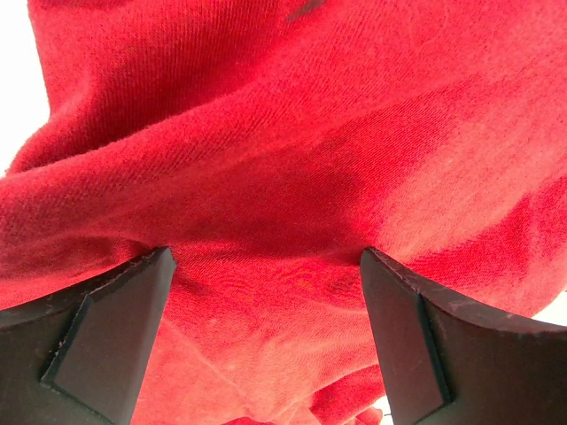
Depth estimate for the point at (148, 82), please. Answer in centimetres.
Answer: around 9.9 cm
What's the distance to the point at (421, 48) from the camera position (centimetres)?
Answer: around 10.2 cm
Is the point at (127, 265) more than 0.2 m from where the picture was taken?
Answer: no
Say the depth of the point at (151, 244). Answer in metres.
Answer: around 0.131 m
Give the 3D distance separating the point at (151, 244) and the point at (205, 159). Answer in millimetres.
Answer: around 46 mm
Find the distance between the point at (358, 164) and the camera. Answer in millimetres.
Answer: around 122 mm
